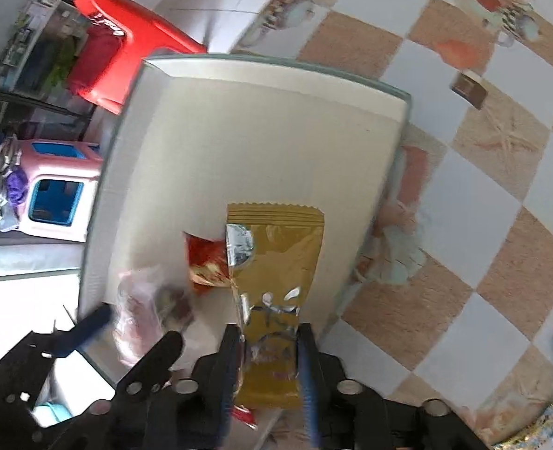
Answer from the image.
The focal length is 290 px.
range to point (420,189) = 16.5cm
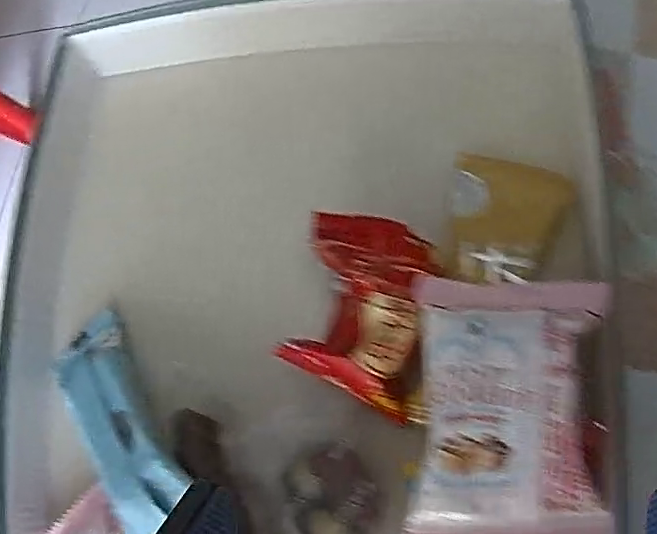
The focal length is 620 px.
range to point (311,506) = 17.6cm
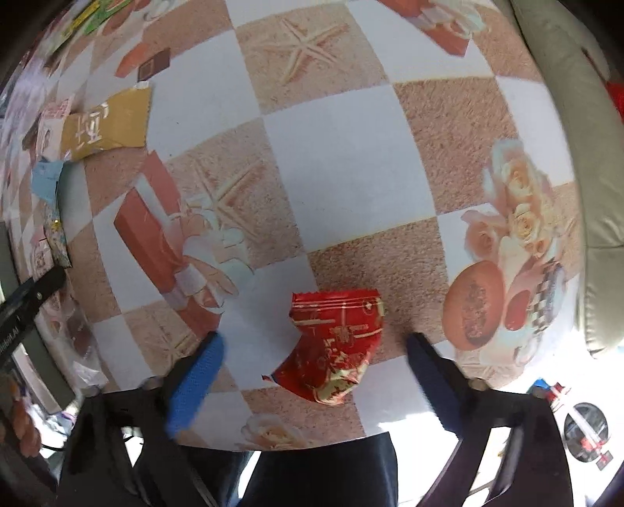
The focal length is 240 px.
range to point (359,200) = 11.0cm
